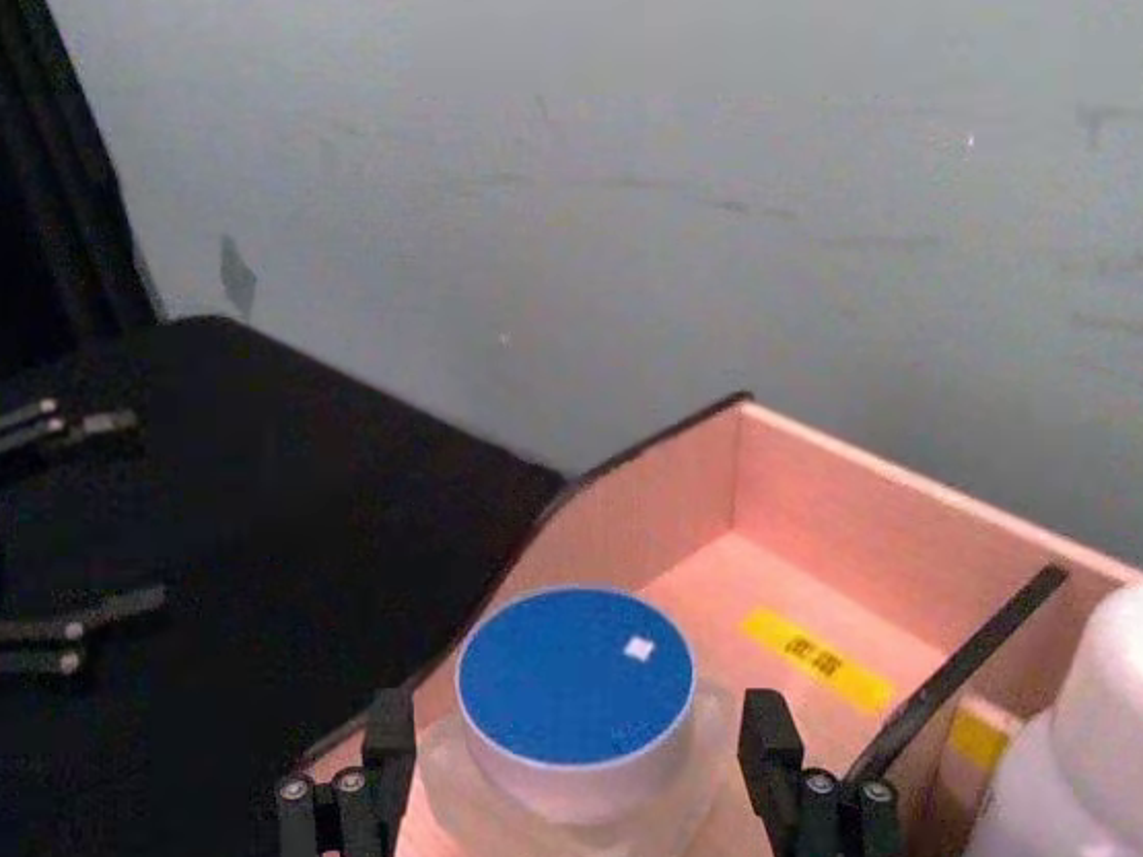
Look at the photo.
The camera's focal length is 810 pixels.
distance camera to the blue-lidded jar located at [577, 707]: 149 millimeters
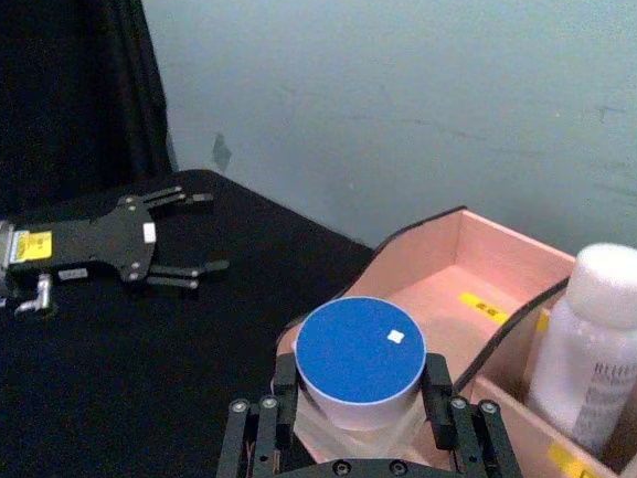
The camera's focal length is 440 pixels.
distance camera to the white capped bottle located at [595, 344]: 196 millimeters
